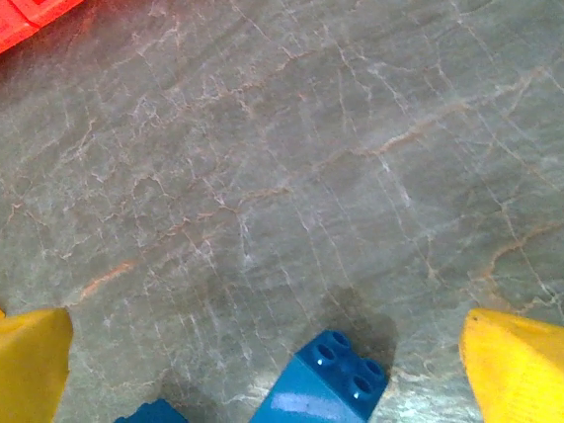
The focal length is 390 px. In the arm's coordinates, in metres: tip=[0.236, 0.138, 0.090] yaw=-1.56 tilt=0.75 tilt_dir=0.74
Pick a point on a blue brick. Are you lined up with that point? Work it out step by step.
Blue brick: pixel (326, 383)
Where the gripper would land if lowered straight down: (365, 281)
Error right in the picture ≈ -0.004 m
Error up in the picture ≈ -0.031 m
Picture right, in the arm's axes = (cos(yaw), sin(yaw)) = (cos(-1.56), sin(-1.56)) = (0.011, -1.000)
Picture up, in the arm's axes = (-sin(yaw), cos(yaw)) = (1.000, 0.011)
Move = error right × picture right + error up × picture up = -0.004 × (0.011, -1.000) + (-0.031) × (1.000, 0.011) = (-0.031, 0.004) m
New position = tip + move = (0.236, 0.138) + (-0.031, 0.004) = (0.205, 0.142) m
Distance to move = √((-0.031)² + 0.004²) = 0.031 m
Lined up (within 0.02 m)? 0.031 ≥ 0.02, so no
